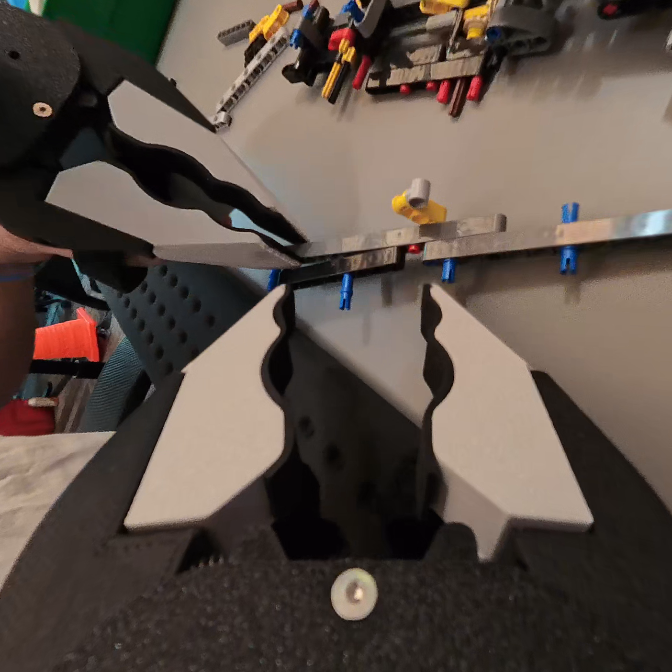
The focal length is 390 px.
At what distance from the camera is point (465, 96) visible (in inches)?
6.50

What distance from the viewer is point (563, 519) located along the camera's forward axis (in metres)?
0.060

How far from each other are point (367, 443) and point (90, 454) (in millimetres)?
234

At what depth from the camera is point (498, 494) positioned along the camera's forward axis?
64mm

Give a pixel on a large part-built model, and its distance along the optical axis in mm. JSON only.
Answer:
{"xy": [525, 17], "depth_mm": 135}

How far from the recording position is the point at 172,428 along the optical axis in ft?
0.265

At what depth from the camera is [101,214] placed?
161 mm

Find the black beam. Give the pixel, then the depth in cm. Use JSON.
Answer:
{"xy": [345, 263], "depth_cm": 17.2}

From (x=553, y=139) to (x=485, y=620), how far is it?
155 mm

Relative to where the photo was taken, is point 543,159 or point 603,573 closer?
point 603,573

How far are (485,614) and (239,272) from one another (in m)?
0.248

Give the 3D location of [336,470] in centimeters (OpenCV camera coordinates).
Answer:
(0.1, 5.5, 15.8)

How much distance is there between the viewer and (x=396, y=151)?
0.623 feet

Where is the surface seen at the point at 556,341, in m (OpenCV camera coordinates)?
(0.076, 0.002, 0.127)

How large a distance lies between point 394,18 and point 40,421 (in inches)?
130.34

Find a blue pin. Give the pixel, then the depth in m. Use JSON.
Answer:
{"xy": [345, 292], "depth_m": 0.173}

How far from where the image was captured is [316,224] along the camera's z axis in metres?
0.222

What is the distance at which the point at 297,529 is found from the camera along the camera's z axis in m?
0.166
